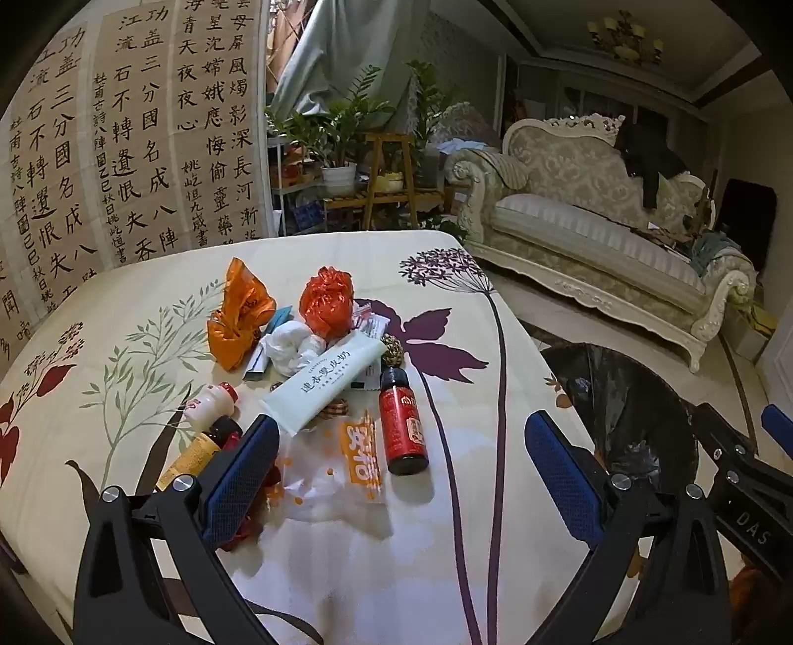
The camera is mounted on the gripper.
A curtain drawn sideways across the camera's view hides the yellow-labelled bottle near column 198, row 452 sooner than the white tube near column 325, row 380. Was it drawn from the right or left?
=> left
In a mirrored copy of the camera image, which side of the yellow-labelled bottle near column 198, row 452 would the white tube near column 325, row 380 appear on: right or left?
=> left
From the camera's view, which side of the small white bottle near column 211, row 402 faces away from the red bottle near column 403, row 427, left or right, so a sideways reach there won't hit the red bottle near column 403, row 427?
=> left
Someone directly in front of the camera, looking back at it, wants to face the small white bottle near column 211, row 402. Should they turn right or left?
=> right
